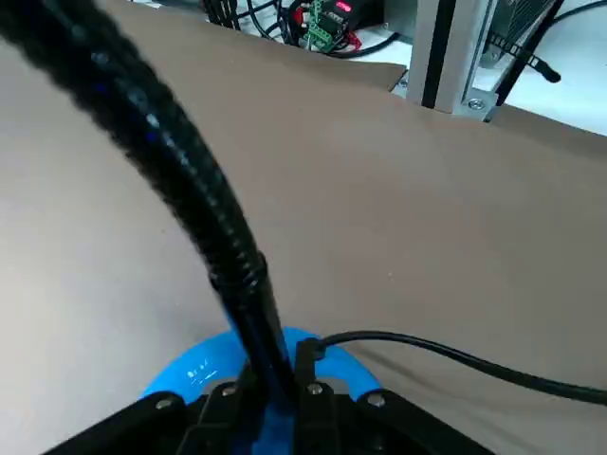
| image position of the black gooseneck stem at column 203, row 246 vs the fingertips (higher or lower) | higher |
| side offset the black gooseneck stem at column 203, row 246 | left 0.8 cm |
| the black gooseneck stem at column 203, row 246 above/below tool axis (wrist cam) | up 6.2 cm |
